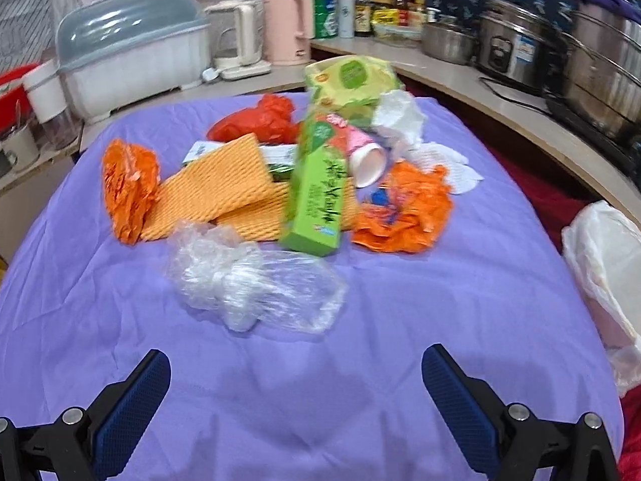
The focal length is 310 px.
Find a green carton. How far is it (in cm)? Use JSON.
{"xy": [313, 209], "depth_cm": 24.1}
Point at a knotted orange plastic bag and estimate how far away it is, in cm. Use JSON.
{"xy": [129, 164], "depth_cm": 24.0}
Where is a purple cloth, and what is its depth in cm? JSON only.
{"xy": [288, 459], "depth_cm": 16.0}
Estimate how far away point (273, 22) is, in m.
0.697
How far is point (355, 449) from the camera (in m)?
0.163
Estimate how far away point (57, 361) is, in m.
0.192
